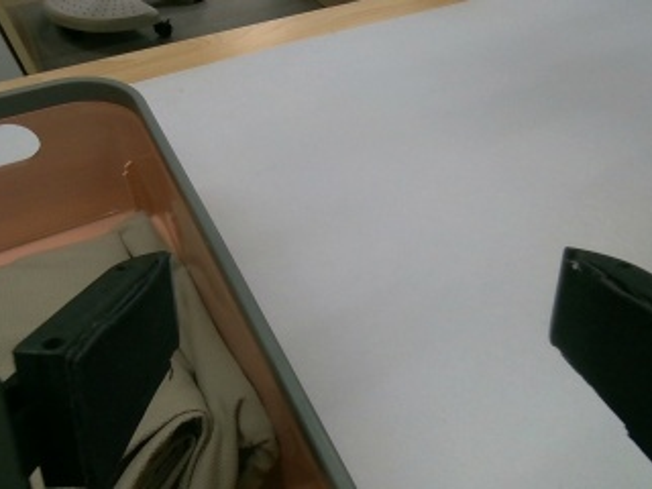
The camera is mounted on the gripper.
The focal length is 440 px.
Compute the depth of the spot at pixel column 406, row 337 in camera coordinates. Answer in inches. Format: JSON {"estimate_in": 9.2}
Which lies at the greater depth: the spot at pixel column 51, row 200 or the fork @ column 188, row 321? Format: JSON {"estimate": null}
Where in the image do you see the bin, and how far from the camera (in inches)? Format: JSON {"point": [221, 276], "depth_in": 6.1}
